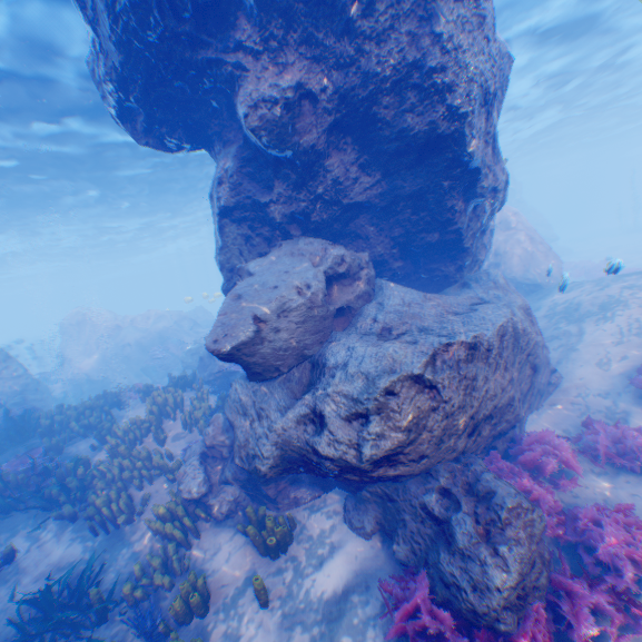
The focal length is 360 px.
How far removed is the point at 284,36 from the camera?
20.1 ft

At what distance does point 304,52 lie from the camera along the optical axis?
20.6ft

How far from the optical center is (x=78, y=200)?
81.4 ft

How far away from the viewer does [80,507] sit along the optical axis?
789 centimetres

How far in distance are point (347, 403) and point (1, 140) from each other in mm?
18938

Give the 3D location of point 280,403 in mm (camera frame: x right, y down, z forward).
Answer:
(-683, 1416, 6050)

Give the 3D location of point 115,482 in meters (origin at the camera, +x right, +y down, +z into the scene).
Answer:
(-5.08, 3.99, 8.72)

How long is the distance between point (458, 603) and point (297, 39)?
881 cm

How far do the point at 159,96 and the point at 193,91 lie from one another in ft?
2.07

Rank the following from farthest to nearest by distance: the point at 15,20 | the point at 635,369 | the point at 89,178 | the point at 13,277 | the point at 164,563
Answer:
the point at 13,277, the point at 89,178, the point at 15,20, the point at 635,369, the point at 164,563

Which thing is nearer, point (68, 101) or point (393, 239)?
point (393, 239)

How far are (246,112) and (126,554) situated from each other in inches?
343

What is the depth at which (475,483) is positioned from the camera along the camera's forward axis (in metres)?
5.29

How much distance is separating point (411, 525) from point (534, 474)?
10.1ft

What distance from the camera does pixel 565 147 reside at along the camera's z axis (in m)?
48.8

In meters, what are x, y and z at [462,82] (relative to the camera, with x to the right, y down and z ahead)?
(2.38, -3.99, 6.07)

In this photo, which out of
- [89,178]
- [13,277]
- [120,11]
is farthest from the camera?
[13,277]

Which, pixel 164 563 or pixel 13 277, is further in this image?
pixel 13 277

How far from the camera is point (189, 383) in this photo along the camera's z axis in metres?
12.5

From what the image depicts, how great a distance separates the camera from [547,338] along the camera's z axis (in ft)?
39.0

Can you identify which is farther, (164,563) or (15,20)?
(15,20)

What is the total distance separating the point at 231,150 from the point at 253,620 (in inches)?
341

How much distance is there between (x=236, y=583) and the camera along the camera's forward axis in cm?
600
